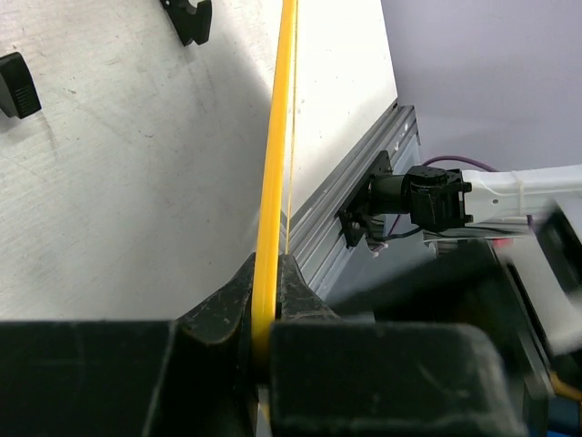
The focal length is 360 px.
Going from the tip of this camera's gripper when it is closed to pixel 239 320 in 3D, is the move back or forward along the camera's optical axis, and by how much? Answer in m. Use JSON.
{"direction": "back", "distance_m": 0.069}

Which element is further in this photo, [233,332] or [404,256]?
[404,256]

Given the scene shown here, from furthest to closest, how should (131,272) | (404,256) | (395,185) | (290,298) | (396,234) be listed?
(404,256) → (396,234) → (395,185) → (131,272) → (290,298)

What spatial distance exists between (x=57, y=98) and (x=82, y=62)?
0.031 metres

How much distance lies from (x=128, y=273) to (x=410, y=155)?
65.6 centimetres

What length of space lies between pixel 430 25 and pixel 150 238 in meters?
0.647

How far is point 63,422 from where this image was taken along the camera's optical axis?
0.095 ft

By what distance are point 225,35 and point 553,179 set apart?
0.412 metres

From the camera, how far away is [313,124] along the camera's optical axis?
451 millimetres

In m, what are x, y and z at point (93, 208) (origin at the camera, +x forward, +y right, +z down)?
(0.235, -0.126, -0.009)

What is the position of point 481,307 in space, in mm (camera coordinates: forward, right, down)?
(196, 109, 47)

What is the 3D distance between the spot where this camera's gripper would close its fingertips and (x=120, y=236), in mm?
150

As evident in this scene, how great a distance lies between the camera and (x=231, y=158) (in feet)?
1.106

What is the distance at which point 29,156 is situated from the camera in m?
0.204

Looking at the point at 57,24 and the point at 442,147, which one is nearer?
the point at 57,24

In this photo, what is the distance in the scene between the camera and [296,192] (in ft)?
1.393

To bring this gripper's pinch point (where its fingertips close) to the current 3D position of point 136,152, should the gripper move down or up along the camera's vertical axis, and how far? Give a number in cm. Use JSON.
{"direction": "up", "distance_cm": 6.7}

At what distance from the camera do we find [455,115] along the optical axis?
2.366ft

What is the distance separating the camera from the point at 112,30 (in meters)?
0.241

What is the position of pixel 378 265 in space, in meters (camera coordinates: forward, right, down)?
(0.645, 0.171, 0.078)

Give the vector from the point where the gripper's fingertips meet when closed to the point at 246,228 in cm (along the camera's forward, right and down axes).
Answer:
(20.7, -3.2, -1.1)

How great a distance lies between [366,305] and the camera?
0.213m

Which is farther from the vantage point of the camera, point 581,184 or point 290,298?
point 581,184

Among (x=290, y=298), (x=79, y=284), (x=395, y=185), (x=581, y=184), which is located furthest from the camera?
(x=395, y=185)

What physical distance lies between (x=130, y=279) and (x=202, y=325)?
20.5 cm

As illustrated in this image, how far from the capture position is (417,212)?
1.658 feet

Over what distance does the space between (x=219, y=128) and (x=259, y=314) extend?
265 mm
